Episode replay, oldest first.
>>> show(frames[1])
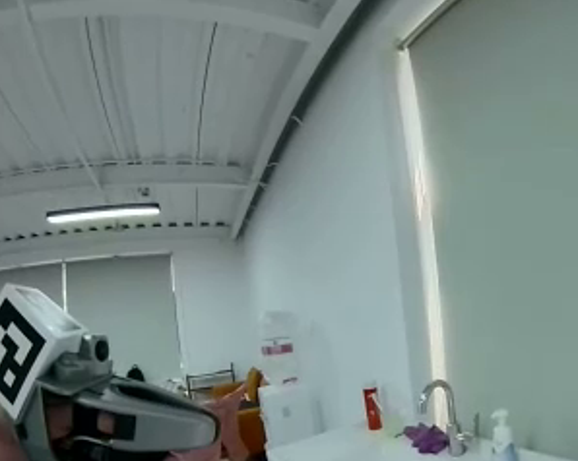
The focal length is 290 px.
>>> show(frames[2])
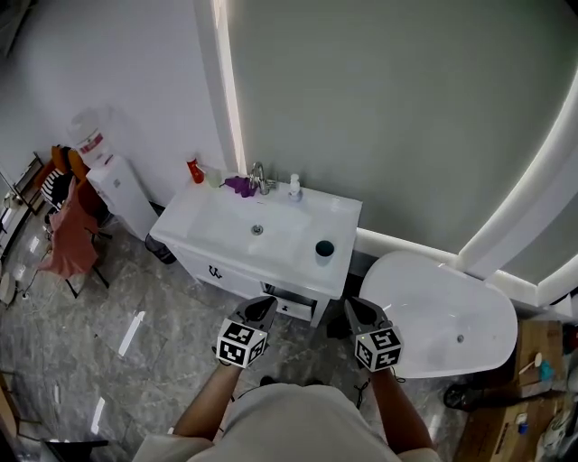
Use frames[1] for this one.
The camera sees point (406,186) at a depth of 1.17 m.
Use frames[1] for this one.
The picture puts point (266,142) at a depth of 2.69 m.
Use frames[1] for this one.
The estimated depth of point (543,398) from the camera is 0.52 m.
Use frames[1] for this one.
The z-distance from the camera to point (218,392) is 3.68 m.
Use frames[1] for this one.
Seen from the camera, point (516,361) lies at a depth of 0.64 m.
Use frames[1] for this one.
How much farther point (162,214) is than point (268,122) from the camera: 1.98 m.
